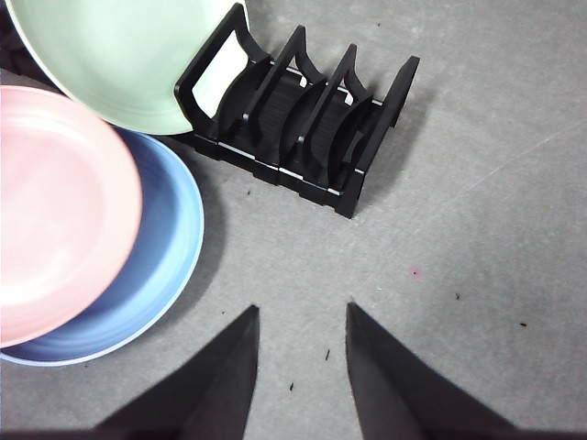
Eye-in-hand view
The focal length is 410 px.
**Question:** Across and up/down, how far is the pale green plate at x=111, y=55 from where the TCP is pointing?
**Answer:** Left: 0.156 metres, up: 0.074 metres.

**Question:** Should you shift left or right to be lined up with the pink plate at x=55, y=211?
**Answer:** Left.

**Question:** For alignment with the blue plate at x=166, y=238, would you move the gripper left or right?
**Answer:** Left.

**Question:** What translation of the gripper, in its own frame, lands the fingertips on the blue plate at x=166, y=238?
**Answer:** Left: 0.113 metres, down: 0.069 metres, forward: 0.213 metres.

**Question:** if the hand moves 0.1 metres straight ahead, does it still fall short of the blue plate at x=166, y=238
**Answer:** Yes.

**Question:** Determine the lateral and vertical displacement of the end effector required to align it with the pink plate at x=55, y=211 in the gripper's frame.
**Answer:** Left: 0.209 metres, down: 0.050 metres.

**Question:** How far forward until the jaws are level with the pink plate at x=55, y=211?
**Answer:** 0.228 metres.

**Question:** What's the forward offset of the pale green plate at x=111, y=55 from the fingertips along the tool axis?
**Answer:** 0.263 metres.

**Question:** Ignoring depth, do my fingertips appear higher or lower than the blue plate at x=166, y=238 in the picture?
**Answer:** Lower.

